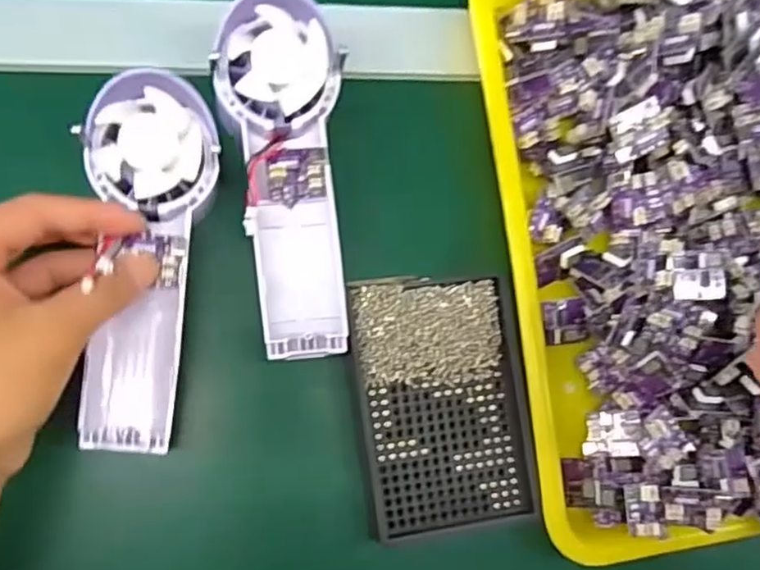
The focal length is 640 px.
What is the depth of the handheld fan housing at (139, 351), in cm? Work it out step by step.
Edge pixels: (146, 68), (151, 454)
Real size ≈ 18.7 cm
Size in pixels = √((151 − 146)² + (454 − 68)²) = 386 px
Distance from the camera = focal length × real size ÷ size in pixels = 640 × 18.7 ÷ 386 = 31.0 cm
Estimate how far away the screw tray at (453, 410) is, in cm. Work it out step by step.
Edge pixels: (413, 277), (446, 531)
Real size ≈ 13.7 cm
Size in pixels = √((446 − 413)² + (531 − 277)²) = 256 px
Distance from the camera = focal length × real size ÷ size in pixels = 640 × 13.7 ÷ 256 = 34.2 cm
